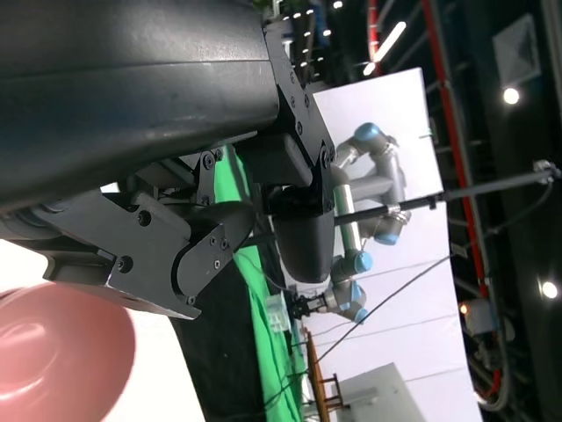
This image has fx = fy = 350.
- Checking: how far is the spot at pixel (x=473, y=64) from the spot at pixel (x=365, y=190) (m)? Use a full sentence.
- Between the spot at pixel (x=473, y=64) and the spot at pixel (x=365, y=190), the distance is 3.41 metres.
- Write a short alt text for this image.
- A tilted wrist-camera view shows a black gripper near a pink bowl, with another robot arm in the background.
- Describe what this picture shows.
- A black robot gripper fills the upper left above a white surface with a pink bowl, while a grey robot arm with blue joint caps stands in front of a white wall near a green cloth, and the view appears tilted on its side.
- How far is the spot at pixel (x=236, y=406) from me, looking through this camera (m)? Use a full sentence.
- The depth of the spot at pixel (x=236, y=406) is 0.92 metres.
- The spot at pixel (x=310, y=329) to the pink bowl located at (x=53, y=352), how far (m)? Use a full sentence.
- From the spot at pixel (x=310, y=329) to the pink bowl located at (x=53, y=352) it is 2.08 metres.
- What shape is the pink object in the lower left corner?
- It is rounded, with a smooth curved edge.
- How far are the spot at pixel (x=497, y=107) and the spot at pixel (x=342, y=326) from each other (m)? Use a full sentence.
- The distance separating the spot at pixel (x=497, y=107) and the spot at pixel (x=342, y=326) is roughly 3.33 metres.
